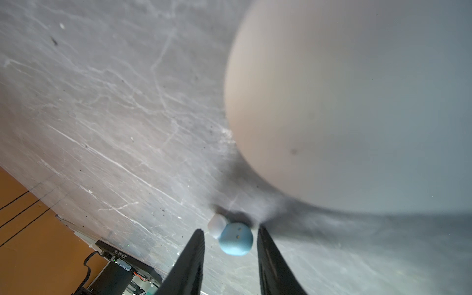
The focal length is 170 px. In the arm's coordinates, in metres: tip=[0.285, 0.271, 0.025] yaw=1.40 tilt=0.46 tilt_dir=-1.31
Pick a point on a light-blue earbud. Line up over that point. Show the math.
Light-blue earbud: pixel (236, 242)
Where the gripper would land: (228, 236)
Gap right in the image ≈ 0.006 m
Gap up in the image ≈ 0.004 m
Image right, in the arm's axes = (cos(yaw), sin(yaw)) = (cos(1.40), sin(1.40)) = (0.170, 0.985)
Image up, in the arm's axes = (-sin(yaw), cos(yaw)) = (-0.985, 0.170)
Move = gap right × image right + gap up × image up = 0.006 × (0.170, 0.985) + 0.004 × (-0.985, 0.170) = (-0.003, 0.007) m
New position = tip + move = (0.285, 0.271) + (-0.003, 0.007) = (0.282, 0.278) m
Distance to move = √((-0.003)² + 0.007²) = 0.008 m
Already lined up (within 0.02 m)? 0.008 < 0.02, so yes
